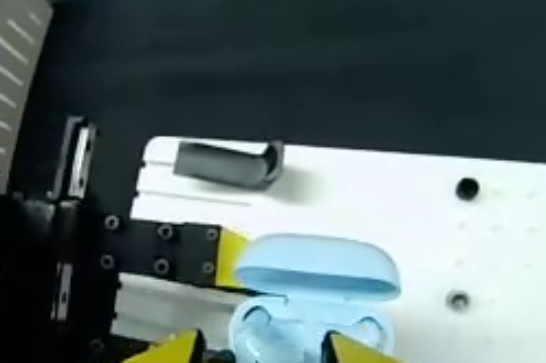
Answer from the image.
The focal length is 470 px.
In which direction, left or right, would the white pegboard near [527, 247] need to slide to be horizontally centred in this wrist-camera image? left
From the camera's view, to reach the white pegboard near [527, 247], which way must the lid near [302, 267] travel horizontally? right
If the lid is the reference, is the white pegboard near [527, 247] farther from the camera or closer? farther
